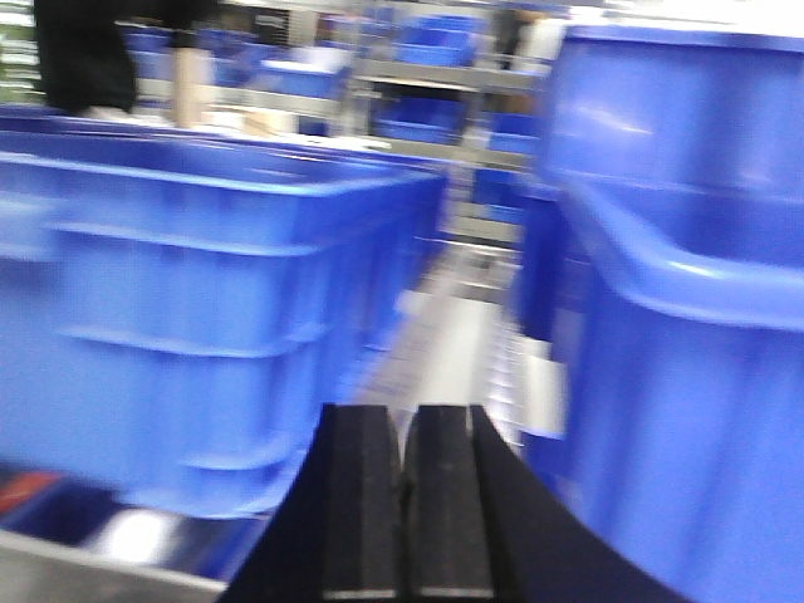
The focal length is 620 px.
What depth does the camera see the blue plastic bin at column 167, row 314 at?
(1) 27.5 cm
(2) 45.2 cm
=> 1
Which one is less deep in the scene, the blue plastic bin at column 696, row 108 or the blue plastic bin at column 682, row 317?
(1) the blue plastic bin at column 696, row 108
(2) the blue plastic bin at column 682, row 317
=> 2
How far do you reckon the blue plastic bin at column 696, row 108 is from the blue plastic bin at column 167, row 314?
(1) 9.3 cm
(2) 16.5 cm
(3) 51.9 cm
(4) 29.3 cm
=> 3
